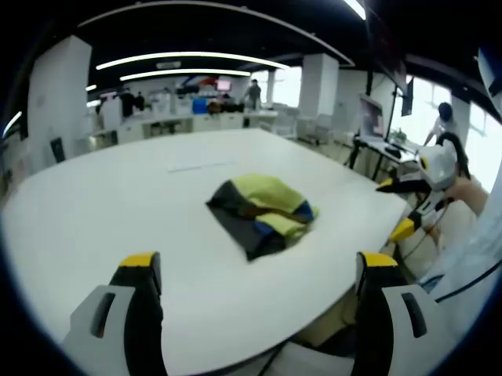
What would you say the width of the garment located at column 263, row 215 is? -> 16.2 cm
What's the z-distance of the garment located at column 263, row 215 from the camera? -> 35.2 cm
